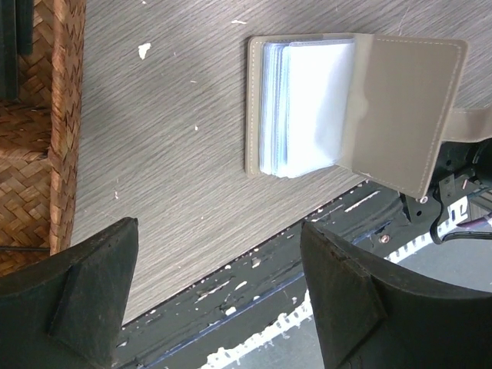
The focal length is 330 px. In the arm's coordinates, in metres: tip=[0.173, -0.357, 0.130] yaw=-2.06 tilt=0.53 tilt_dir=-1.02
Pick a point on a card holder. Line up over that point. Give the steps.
Card holder: at (407, 68)
Where the gripper would land: (177, 151)
Gap right in the picture ≈ 0.137 m
Gap up in the picture ≈ 0.060 m
Picture right, in the arm's axes = (cos(yaw), sin(yaw)) = (cos(-2.06), sin(-2.06)) = (-0.470, -0.883)
Picture up, in the arm's axes = (-sin(yaw), cos(yaw)) = (0.883, -0.470)
Move = gap right × picture right + gap up × picture up = 0.137 × (-0.470, -0.883) + 0.060 × (0.883, -0.470) = (-0.011, -0.149) m
Target = tip + move = (0.173, -0.357) + (-0.011, -0.149) = (0.162, -0.506) m
Distance to move = √((-0.011)² + (-0.149)²) = 0.149 m
Lined up before moving (within 0.02 m)? 0.149 ≥ 0.02, so no
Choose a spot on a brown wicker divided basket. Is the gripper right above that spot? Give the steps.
Brown wicker divided basket: at (11, 138)
Where the gripper would land: (177, 151)
Gap right in the picture ≈ -0.088 m
Gap up in the picture ≈ 0.035 m
Picture right, in the arm's axes = (cos(yaw), sin(yaw)) = (cos(-2.06), sin(-2.06)) = (-0.470, -0.883)
Picture up, in the arm's axes = (-sin(yaw), cos(yaw)) = (0.883, -0.470)
Move = gap right × picture right + gap up × picture up = -0.088 × (-0.470, -0.883) + 0.035 × (0.883, -0.470) = (0.072, 0.061) m
Target = tip + move = (0.173, -0.357) + (0.072, 0.061) = (0.245, -0.296) m
Distance to move = √(0.072² + 0.061²) = 0.094 m
Lined up (within 0.02 m)? 0.094 ≥ 0.02, so no
